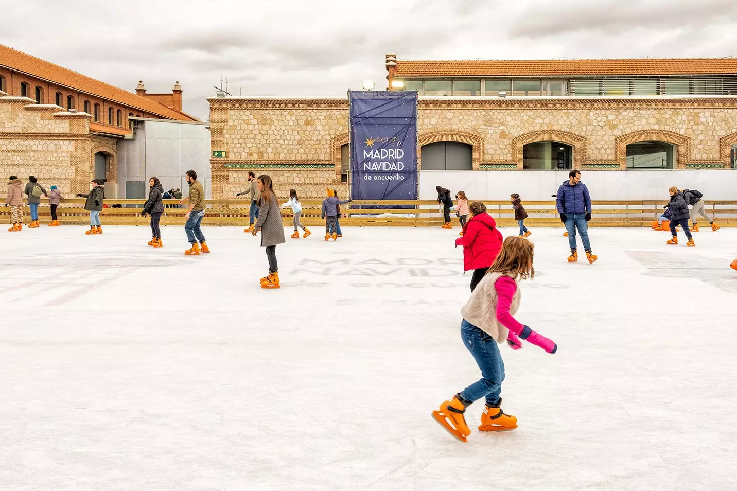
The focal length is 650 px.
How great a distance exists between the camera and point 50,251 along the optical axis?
14.2m

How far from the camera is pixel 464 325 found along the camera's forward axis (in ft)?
12.9

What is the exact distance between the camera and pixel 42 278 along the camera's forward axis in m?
10.2

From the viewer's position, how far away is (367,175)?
23650mm

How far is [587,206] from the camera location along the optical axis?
12.4m

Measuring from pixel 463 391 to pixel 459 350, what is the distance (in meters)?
1.98

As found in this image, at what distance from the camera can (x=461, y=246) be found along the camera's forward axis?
54.9 ft

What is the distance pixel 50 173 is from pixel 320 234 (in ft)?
56.6

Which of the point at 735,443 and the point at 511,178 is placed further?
the point at 511,178

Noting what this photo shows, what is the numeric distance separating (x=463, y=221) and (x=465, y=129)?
12.6m

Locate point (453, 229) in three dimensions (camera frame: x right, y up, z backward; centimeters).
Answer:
(287, 53, -2211)

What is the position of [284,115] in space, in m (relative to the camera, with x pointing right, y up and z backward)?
(-3.61, 5.59, -28.08)

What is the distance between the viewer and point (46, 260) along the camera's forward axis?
41.1ft

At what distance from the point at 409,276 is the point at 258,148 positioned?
18911 mm

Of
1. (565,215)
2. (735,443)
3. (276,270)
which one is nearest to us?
(735,443)

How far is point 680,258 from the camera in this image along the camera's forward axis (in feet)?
43.5

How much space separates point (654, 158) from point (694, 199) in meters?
10.2

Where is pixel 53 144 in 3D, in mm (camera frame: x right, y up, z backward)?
(-14788, 4732, -30830)

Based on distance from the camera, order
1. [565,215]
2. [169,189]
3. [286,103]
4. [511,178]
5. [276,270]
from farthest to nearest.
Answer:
[169,189], [286,103], [511,178], [565,215], [276,270]

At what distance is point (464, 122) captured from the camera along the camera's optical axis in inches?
1113

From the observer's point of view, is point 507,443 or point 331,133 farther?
point 331,133

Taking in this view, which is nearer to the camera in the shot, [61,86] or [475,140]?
[475,140]

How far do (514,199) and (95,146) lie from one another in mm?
26550
